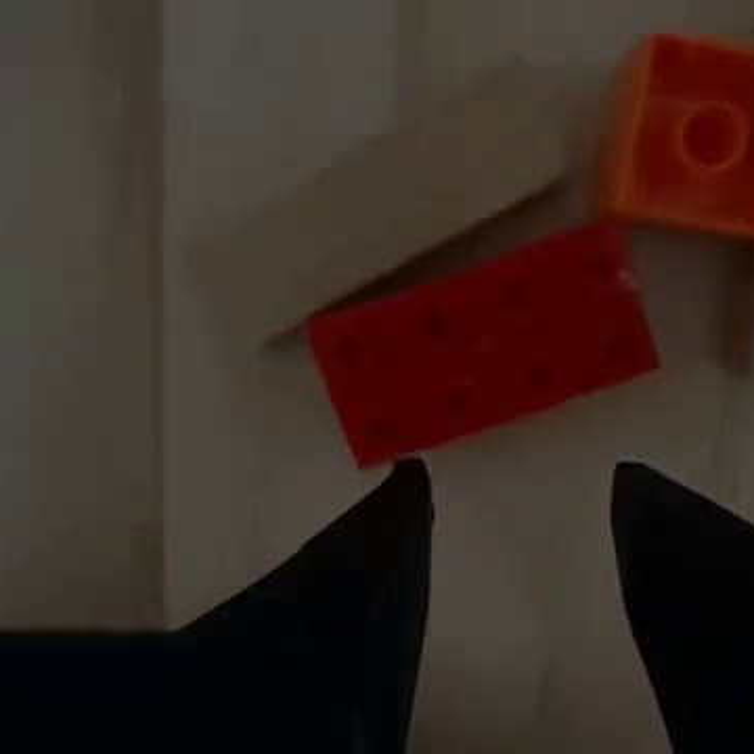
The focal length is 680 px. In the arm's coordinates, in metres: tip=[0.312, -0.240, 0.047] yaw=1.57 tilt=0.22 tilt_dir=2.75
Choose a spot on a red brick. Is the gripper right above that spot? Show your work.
Red brick: at (482, 371)
Spot straight below the gripper: (497, 438)
Error right in the image ≈ -0.006 m
Error up in the image ≈ 0.019 m
Image right, in the arm's axes = (cos(yaw), sin(yaw)) = (cos(1.57), sin(1.57)) = (0.001, 1.000)
Image up, in the arm's axes = (-sin(yaw), cos(yaw)) = (-1.000, 0.001)
Move = error right * image right + error up * image up = -0.006 * (0.001, 1.000) + 0.019 * (-1.000, 0.001) = (-0.019, -0.006) m
Target = tip + move = (0.312, -0.240) + (-0.019, -0.006) = (0.293, -0.246) m
Length of the move = sqrt((-0.019)^2 + (-0.006)^2) = 0.01992 m
Lined up (within 0.02 m)? 0.01992 < 0.02, so yes
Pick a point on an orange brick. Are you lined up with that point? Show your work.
Orange brick: at (713, 137)
Spot straight below the gripper: (497, 438)
Error right in the image ≈ 0.037 m
Error up in the image ≈ 0.061 m
Image right, in the arm's axes = (cos(yaw), sin(yaw)) = (cos(1.57), sin(1.57)) = (0.001, 1.000)
Image up, in the arm's axes = (-sin(yaw), cos(yaw)) = (-1.000, 0.001)
Move = error right * image right + error up * image up = 0.037 * (0.001, 1.000) + 0.061 * (-1.000, 0.001) = (-0.061, 0.037) m
Target = tip + move = (0.312, -0.240) + (-0.061, 0.037) = (0.251, -0.203) m
Length of the move = sqrt((-0.061)^2 + 0.037^2) = 0.071 m
Lined up (within 0.02 m)? 0.071 >= 0.02, so no
